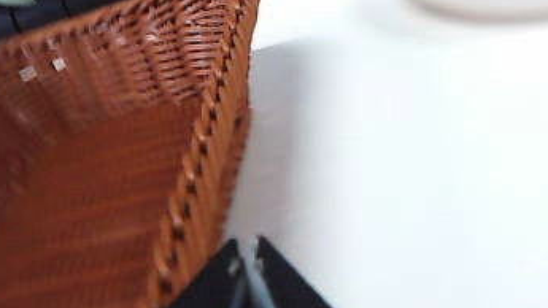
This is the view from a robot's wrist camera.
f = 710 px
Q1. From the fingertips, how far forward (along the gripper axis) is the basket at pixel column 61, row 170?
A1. 0.265 m

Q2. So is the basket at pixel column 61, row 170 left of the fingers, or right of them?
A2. Left

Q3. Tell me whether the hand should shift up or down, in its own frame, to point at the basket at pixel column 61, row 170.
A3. Down

